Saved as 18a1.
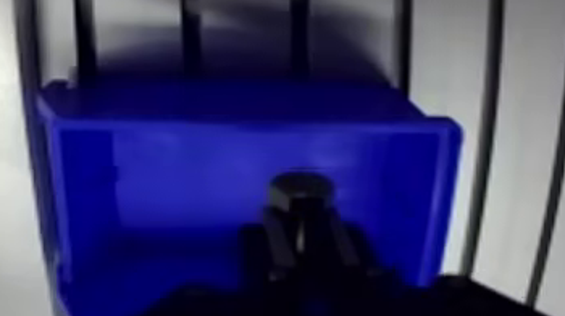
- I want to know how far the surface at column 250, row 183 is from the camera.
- 30.7 centimeters from the camera.
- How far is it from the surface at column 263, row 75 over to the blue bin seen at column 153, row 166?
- roughly 7.0 centimeters
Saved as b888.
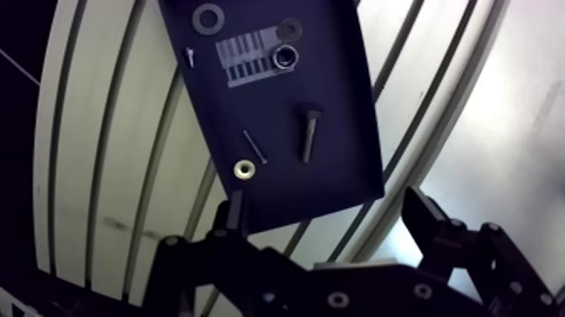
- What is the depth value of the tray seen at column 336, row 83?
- Maybe 24.3 centimeters.
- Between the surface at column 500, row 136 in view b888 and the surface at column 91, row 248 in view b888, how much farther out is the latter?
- About 4.6 centimeters further away.
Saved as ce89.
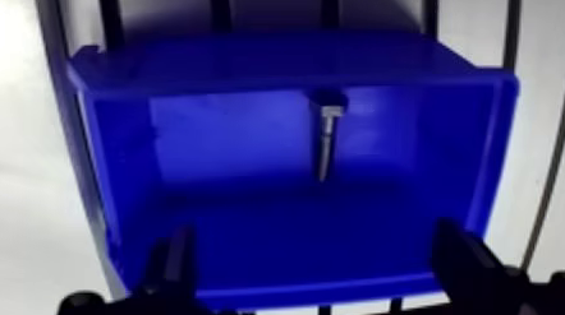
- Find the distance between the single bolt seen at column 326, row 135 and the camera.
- Somewhere near 23.5 centimeters.
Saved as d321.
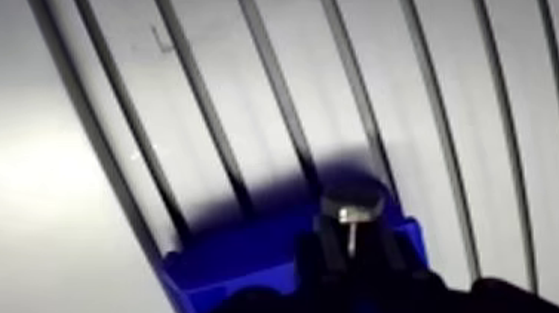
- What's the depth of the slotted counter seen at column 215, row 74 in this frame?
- Close to 37.0 centimeters.
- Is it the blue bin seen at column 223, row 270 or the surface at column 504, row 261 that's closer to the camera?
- The closer one is the blue bin seen at column 223, row 270.
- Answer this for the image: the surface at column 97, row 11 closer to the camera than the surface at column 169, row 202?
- Yes.
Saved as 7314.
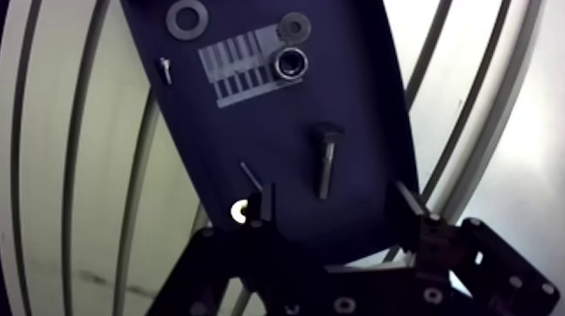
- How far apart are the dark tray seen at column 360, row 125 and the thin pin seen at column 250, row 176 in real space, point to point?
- My estimate is 7.5 centimeters.
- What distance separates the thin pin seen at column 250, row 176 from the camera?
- 20.4 centimeters, roughly.
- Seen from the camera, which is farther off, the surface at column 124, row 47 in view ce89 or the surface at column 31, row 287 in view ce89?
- Looks like the surface at column 31, row 287 in view ce89.
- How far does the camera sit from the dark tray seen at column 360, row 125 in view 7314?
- Somewhere near 20.4 centimeters.
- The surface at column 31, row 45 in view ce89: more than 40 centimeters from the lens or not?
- No.
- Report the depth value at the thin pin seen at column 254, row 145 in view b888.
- About 25.5 centimeters.
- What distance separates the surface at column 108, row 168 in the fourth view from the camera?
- 38.0 centimeters, roughly.
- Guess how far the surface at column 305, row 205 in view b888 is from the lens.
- Estimated at 28.1 centimeters.
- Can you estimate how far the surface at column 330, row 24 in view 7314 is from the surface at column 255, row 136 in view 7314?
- About 7.9 centimeters.
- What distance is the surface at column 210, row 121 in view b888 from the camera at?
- I'd estimate 24.1 centimeters.
